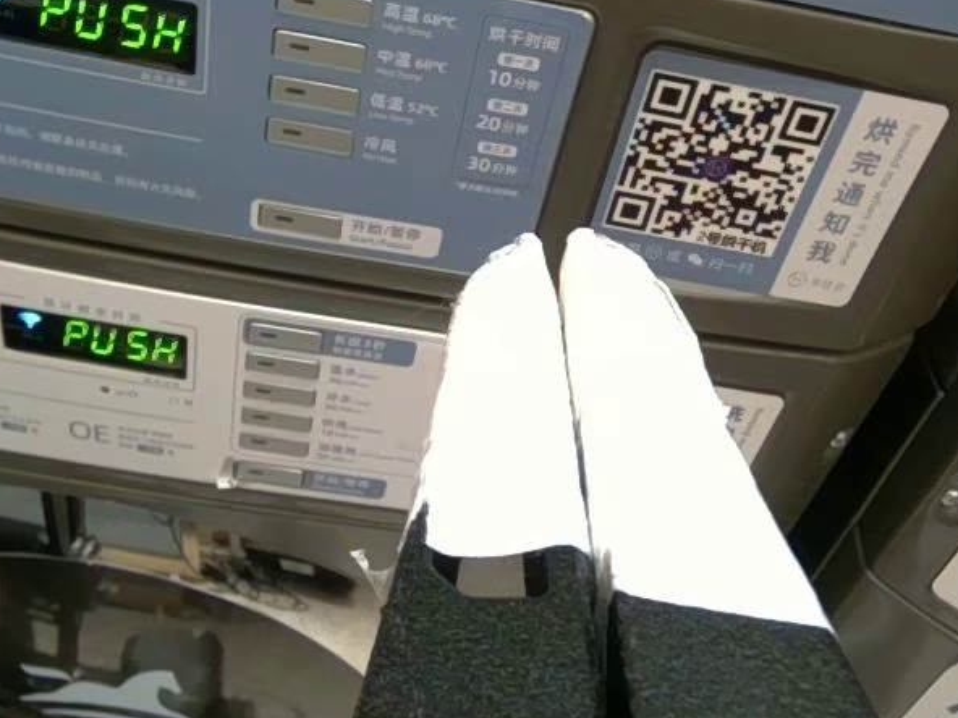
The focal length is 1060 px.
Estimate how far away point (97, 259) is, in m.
0.372
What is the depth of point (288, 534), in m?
0.474
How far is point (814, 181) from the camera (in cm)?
35.1
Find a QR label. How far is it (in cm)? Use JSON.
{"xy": [727, 139], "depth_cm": 34.0}
